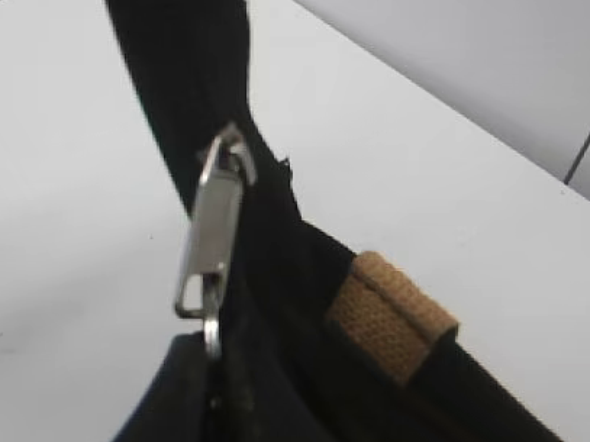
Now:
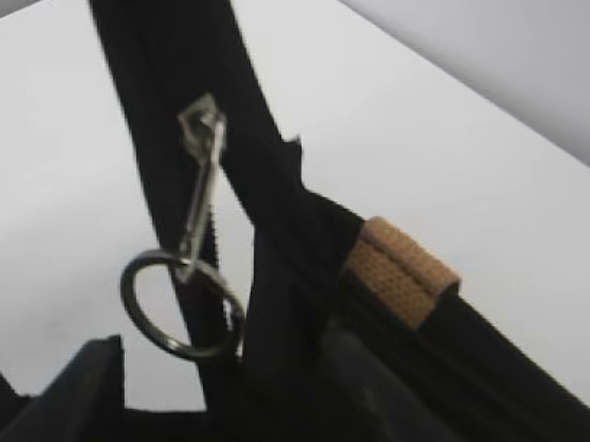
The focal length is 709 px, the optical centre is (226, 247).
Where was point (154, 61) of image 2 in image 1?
moved
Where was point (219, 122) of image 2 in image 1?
moved
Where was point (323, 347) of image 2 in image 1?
on the gripper
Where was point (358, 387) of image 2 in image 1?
on the gripper
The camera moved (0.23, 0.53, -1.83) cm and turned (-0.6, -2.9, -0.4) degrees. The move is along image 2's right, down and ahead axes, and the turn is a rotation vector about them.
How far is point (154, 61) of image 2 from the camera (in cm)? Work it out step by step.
In image 1: it moved, so can't triangulate
Estimated depth ~ 11.1 cm
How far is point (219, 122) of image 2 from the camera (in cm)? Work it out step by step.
In image 1: it moved, so can't triangulate
Estimated depth ~ 11.7 cm
